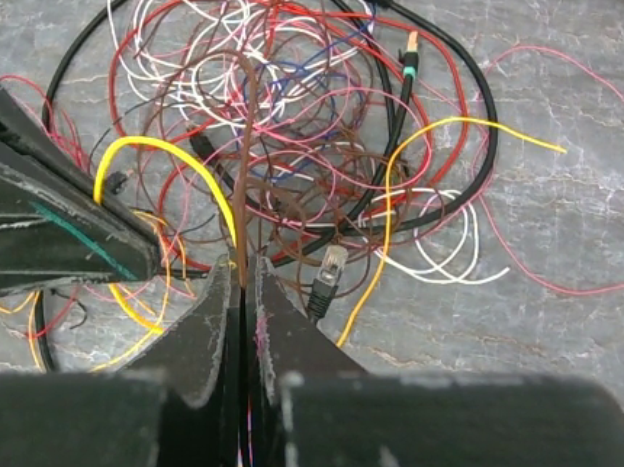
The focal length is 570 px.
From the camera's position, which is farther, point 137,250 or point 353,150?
point 353,150

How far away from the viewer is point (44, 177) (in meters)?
0.16

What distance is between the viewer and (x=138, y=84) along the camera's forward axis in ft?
1.52

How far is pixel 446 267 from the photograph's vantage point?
0.41m

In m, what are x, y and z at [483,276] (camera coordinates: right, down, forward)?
(0.117, 0.029, 0.406)

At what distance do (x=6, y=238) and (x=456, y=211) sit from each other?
0.31m

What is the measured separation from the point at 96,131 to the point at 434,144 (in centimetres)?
27.3

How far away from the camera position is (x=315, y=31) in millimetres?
454

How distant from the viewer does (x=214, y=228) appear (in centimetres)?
42.6

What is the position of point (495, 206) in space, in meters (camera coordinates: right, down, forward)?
(0.130, -0.020, 0.418)

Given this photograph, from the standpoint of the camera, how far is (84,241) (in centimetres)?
17.2

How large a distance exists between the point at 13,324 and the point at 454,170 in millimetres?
353

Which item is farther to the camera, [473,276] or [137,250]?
[473,276]

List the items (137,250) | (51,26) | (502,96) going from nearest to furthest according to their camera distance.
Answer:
(137,250)
(502,96)
(51,26)

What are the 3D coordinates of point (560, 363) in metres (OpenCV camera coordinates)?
(0.160, 0.083, 0.391)

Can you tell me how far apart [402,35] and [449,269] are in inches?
7.51

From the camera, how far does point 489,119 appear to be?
0.43 meters

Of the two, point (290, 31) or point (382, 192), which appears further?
point (290, 31)

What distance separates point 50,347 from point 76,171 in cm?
28.7

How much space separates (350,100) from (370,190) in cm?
8.2

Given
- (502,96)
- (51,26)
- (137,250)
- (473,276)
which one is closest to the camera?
(137,250)

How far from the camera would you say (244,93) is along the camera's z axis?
0.45 metres

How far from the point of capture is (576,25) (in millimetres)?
449
